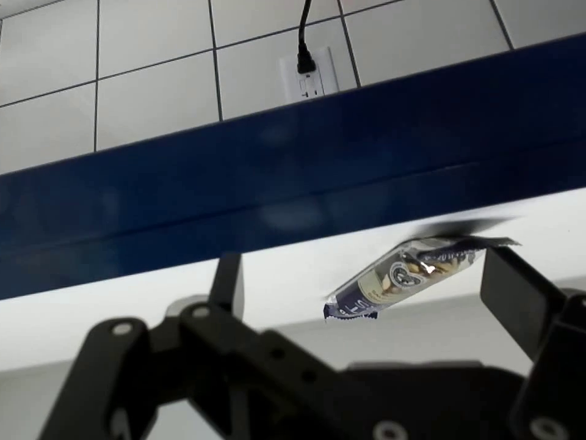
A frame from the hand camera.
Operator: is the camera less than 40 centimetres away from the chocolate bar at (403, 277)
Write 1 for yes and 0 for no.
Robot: 1
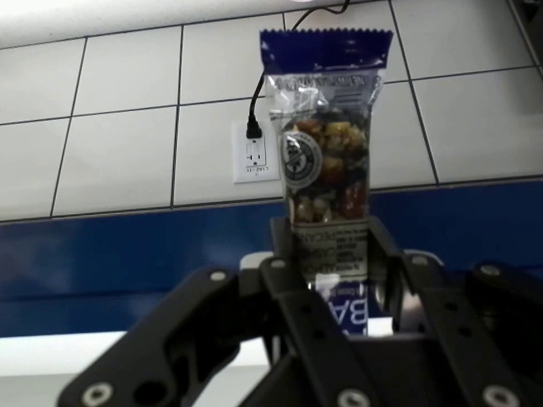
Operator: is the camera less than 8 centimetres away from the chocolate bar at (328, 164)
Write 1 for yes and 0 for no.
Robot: 0
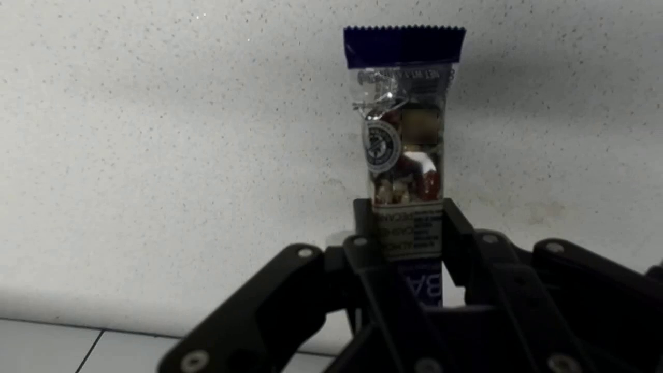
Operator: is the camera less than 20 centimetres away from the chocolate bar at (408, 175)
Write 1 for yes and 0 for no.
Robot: 1
